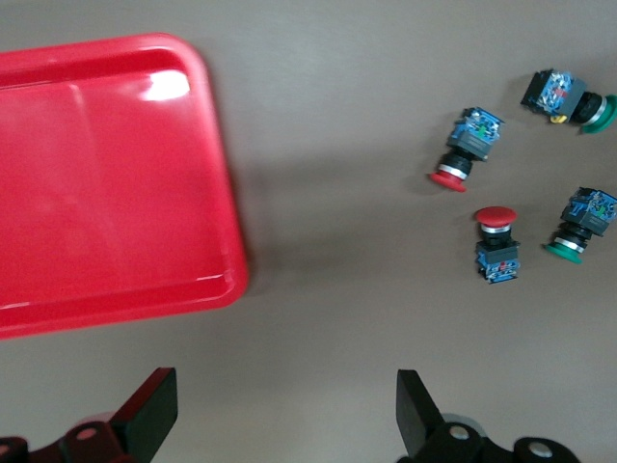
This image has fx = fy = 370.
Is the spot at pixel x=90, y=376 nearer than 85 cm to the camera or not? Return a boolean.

True

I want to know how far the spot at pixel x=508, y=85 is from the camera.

About 37.1 cm

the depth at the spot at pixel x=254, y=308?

About 43.0 cm

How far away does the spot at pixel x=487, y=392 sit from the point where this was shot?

About 48.8 cm

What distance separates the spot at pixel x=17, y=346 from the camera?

About 42.7 cm

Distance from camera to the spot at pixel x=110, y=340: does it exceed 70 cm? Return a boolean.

False

